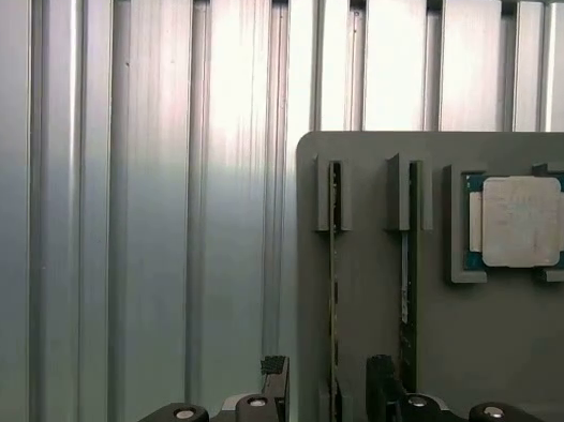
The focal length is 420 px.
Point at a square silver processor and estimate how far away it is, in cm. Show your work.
Pixel: (521, 223)
Edges: (522, 176), (522, 267)
Size in the image = 267 − 176 = 91 px
Physical size ≈ 4.3 cm
Depth = focal length × physical size / size in the image = 420 × 4.3 / 91 = 19.8 cm
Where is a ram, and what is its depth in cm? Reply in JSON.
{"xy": [335, 298], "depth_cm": 19.6}
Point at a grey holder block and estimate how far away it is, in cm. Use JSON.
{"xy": [361, 245], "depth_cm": 21.0}
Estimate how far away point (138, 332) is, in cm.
21.6
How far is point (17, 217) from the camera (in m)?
0.212
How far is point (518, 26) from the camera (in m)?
0.219
